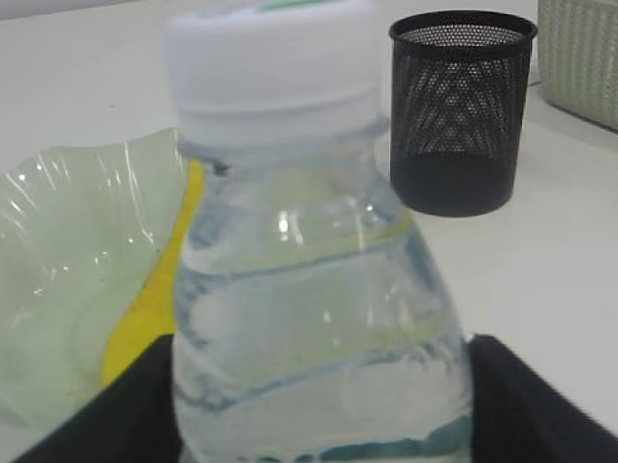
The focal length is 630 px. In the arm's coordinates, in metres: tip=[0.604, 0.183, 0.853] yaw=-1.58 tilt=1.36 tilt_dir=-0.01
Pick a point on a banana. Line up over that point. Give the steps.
Banana: pixel (141, 317)
Going straight down, the gripper lands: below the picture
Gap right in the picture ≈ -0.074 m
Gap up in the picture ≈ 0.107 m
Picture right, in the arm's axes = (cos(yaw), sin(yaw)) = (cos(-1.58), sin(-1.58)) = (-0.009, -1.000)
Picture up, in the arm's axes = (-sin(yaw), cos(yaw)) = (1.000, -0.009)
Move = gap right × picture right + gap up × picture up = -0.074 × (-0.009, -1.000) + 0.107 × (1.000, -0.009) = (0.108, 0.073) m
New position = tip + move = (0.604, 0.183) + (0.108, 0.073) = (0.712, 0.256) m
Length of the move = √(0.108² + 0.073²) = 0.130 m
Lined up to begin with (within 0.02 m)? 0.130 ≥ 0.02, so no
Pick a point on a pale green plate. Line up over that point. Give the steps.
Pale green plate: pixel (19, 269)
Going straight down, the gripper lands: below the picture
Gap right in the picture ≈ -0.150 m
Gap up in the picture ≈ 0.163 m
Picture right, in the arm's axes = (cos(yaw), sin(yaw)) = (cos(-1.58), sin(-1.58)) = (-0.009, -1.000)
Picture up, in the arm's axes = (-sin(yaw), cos(yaw)) = (1.000, -0.009)
Move = gap right × picture right + gap up × picture up = -0.150 × (-0.009, -1.000) + 0.163 × (1.000, -0.009) = (0.164, 0.149) m
New position = tip + move = (0.604, 0.183) + (0.164, 0.149) = (0.768, 0.332) m
Length of the move = √(0.164² + 0.149²) = 0.222 m
Lined up to begin with (within 0.02 m)? 0.222 ≥ 0.02, so no
